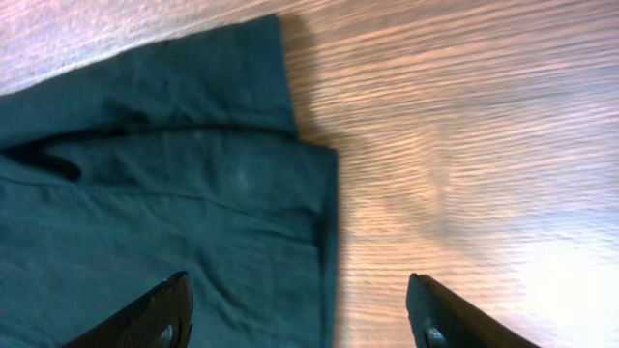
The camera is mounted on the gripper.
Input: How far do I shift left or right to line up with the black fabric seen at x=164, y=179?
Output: It comes to 7.7 cm left.
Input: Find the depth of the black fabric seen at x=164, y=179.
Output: Maybe 16.8 cm.
